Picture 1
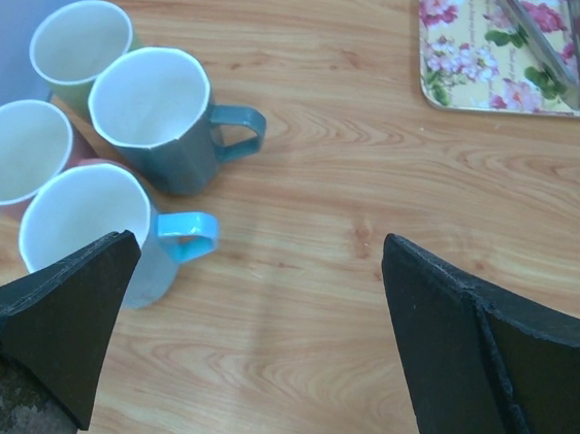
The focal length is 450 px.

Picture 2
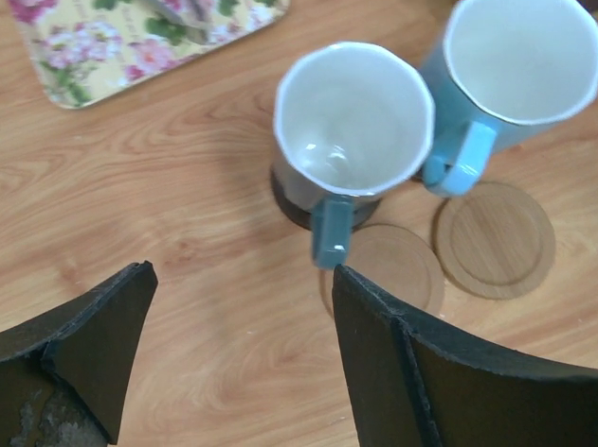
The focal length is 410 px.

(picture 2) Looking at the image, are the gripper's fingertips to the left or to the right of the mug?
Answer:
left
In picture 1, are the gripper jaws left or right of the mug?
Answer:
right
